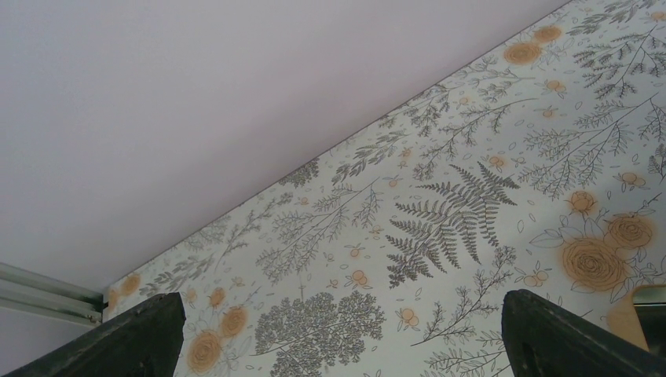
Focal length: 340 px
(1) distance camera point [605, 287]
Use millimeters. Return JSON.
Solution: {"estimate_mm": 257}
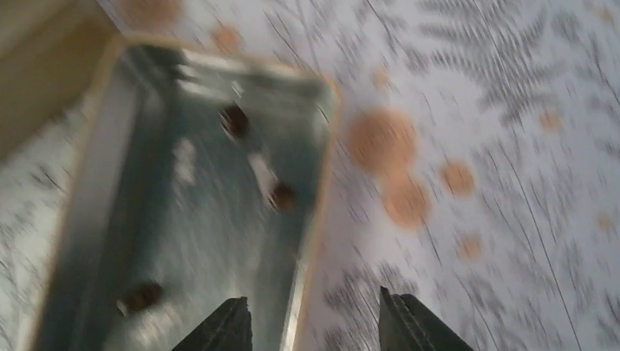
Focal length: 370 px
(2) distance camera point [432, 101]
Use millimeters. Return JSON.
Solution: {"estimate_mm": 247}
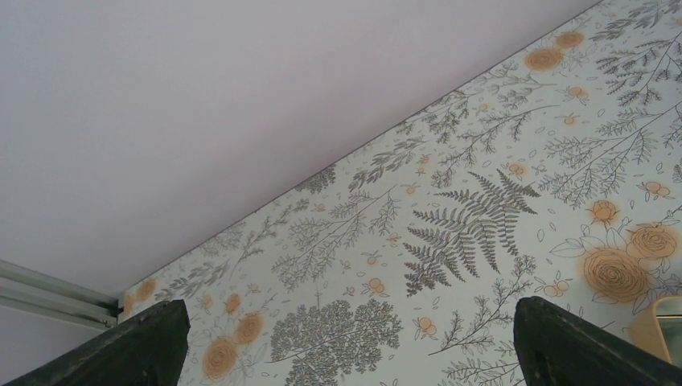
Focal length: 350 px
(3) distance camera point [254, 104]
Use millimeters. Return JSON.
Solution: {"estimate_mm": 367}
